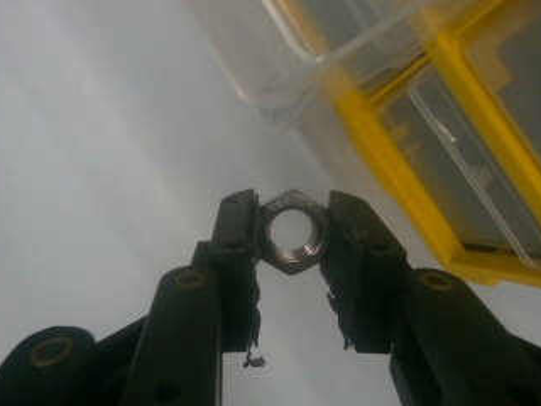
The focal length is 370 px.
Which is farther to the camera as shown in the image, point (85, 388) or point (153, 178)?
point (153, 178)

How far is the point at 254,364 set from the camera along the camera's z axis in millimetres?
252

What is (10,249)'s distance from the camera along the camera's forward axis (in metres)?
0.241

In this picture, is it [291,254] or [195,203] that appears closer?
[291,254]

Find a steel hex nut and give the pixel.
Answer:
(293, 234)

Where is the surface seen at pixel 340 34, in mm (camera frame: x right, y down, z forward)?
(43, -104, 227)

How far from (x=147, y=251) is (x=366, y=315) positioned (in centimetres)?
20.6

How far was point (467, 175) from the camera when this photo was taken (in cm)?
18.7

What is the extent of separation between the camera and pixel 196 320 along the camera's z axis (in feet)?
0.200

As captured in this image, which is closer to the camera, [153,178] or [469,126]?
[469,126]

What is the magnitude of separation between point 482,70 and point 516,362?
14.0 cm

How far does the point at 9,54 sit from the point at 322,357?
309mm

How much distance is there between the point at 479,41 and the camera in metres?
0.151

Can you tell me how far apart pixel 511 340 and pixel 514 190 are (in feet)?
0.466

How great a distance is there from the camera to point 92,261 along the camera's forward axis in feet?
0.816

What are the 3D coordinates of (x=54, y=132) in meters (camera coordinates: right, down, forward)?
(-0.151, -0.049, 0.249)

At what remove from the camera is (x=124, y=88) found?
0.257 meters

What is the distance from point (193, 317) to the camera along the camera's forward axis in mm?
62
